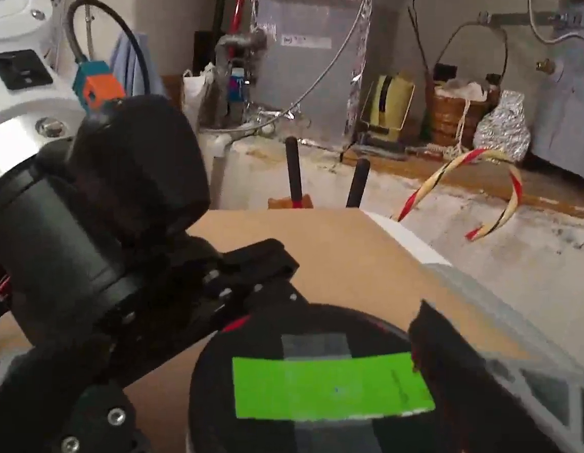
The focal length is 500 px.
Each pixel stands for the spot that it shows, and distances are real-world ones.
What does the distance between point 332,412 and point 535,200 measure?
1.221 m

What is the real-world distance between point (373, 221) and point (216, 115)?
3.838 ft

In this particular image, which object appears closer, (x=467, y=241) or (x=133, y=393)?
(x=133, y=393)

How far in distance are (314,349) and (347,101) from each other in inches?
52.97

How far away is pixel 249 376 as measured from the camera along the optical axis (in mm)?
130

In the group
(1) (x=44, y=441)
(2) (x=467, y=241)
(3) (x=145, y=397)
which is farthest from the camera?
(2) (x=467, y=241)

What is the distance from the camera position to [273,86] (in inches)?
58.64

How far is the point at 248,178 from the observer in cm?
137.9

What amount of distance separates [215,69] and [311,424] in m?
1.487

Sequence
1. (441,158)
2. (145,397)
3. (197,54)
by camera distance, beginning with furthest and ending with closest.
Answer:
(197,54)
(441,158)
(145,397)

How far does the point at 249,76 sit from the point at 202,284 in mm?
1419

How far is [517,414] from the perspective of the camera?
0.080m

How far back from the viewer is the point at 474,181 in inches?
49.18

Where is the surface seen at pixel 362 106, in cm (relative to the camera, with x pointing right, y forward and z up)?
(21.6, 148.7, 36.3)

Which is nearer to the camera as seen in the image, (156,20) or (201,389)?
(201,389)

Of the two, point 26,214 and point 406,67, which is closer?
point 26,214

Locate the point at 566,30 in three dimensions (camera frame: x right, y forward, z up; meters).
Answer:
(0.758, 1.300, 0.532)

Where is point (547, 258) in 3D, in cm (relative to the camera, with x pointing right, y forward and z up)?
(62.0, 119.1, -7.8)

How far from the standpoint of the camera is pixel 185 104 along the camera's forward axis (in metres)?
1.451

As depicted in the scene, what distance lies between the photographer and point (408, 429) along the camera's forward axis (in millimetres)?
119

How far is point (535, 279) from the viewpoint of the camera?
3.987 feet

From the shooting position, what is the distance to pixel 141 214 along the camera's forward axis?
14.7cm

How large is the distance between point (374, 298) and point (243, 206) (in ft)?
3.607
